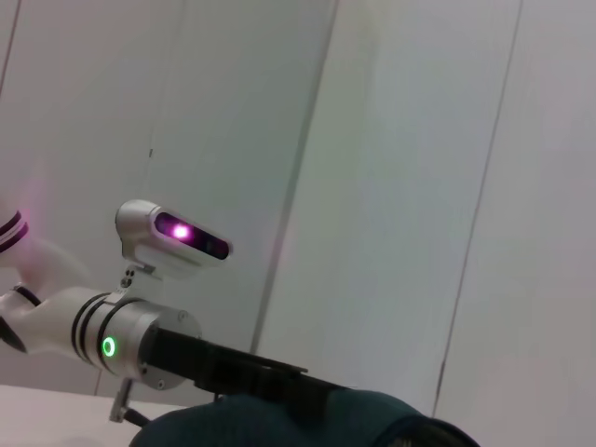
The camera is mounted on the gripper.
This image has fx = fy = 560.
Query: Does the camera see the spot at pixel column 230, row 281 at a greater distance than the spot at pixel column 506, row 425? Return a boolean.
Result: true
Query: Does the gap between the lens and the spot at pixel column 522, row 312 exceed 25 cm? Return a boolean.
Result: true
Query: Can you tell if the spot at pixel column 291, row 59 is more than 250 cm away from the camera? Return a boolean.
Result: false
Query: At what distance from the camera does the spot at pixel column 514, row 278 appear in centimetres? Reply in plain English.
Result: In camera coordinates, the spot at pixel column 514, row 278 has a depth of 55.4 cm.
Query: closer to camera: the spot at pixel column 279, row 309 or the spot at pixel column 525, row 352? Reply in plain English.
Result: Of the spot at pixel column 279, row 309 and the spot at pixel column 525, row 352, nearest the camera position is the spot at pixel column 525, row 352.
